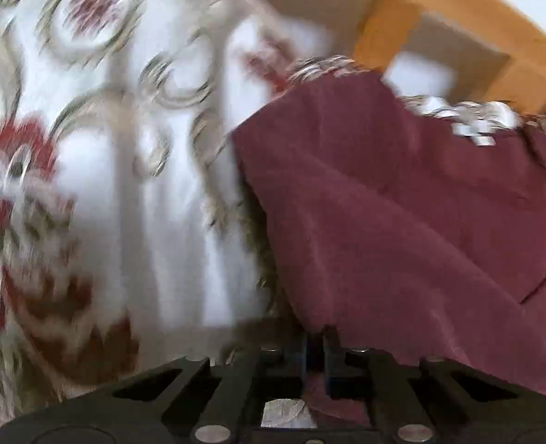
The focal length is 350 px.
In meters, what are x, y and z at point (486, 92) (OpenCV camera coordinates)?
(0.258, -0.169, 0.350)

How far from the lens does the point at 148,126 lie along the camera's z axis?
0.592 ft

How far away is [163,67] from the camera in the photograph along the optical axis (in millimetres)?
189

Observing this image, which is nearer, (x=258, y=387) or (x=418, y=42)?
(x=258, y=387)

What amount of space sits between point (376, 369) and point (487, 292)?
0.408 feet

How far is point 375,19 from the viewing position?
276mm

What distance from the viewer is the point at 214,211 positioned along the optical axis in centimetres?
19.3

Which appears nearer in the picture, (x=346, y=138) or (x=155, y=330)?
(x=155, y=330)

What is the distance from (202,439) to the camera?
5.6cm

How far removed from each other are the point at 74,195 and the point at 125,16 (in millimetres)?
113

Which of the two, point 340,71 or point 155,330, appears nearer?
point 155,330

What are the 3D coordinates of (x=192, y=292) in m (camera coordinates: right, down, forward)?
(-0.041, 0.035, 0.170)

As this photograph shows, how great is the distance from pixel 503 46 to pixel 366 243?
1.041 ft

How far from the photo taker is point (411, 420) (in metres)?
0.06

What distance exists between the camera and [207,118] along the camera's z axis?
207mm

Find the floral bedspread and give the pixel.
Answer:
[80,191]

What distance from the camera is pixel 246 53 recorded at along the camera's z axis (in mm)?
233

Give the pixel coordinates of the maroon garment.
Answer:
(426,219)

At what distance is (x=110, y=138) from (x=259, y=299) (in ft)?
0.39
